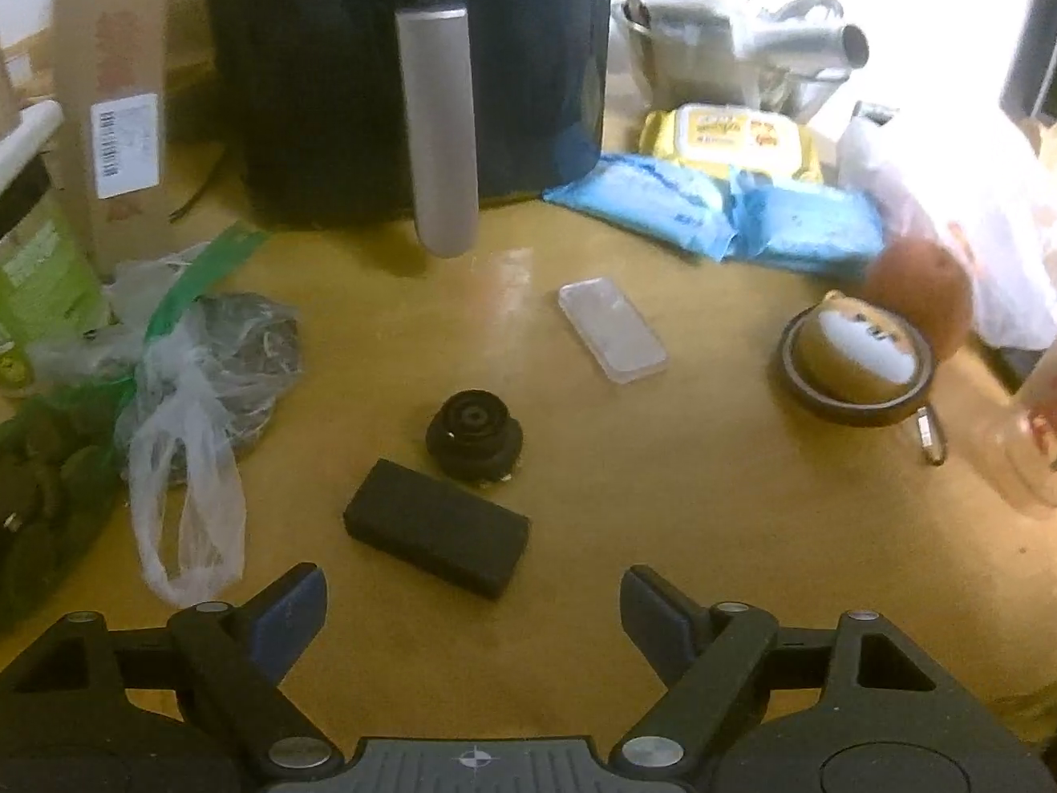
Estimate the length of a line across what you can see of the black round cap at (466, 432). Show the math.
Physical size ≈ 4.0 cm
Opposite edges: (434, 416), (519, 459)
Size in the image = √((519 − 434)² + (459 − 416)²) = 95 px
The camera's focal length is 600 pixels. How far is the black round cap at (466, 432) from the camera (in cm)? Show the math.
Depth = focal length × physical size ÷ size in the image = 600 × 4.0 ÷ 95 = 25.3 cm
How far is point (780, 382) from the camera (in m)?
0.282
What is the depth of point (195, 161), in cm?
43.2
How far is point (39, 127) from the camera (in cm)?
22.9
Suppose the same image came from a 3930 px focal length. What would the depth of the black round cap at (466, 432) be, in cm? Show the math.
Depth = focal length × physical size ÷ size in the image = 3930 × 4.0 ÷ 95 = 165.5 cm
